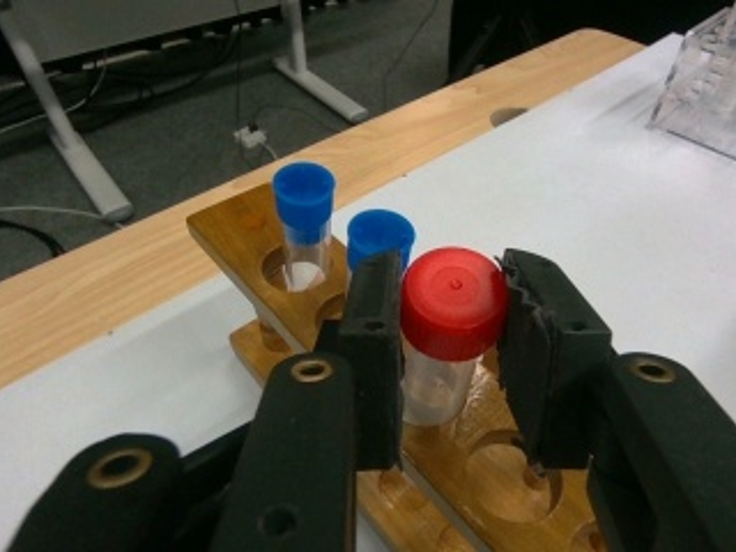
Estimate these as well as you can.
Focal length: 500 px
**Tell me the distance from the camera to point column 192, row 523.**
0.062 meters

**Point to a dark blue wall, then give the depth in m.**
not in this picture

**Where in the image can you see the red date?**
no red date in this image

**Give a pixel on a red-capped tube, and its distance along the optical axis in m.**
column 447, row 334, 0.086 meters

**Find the depth of point column 668, row 40.**
0.502 meters

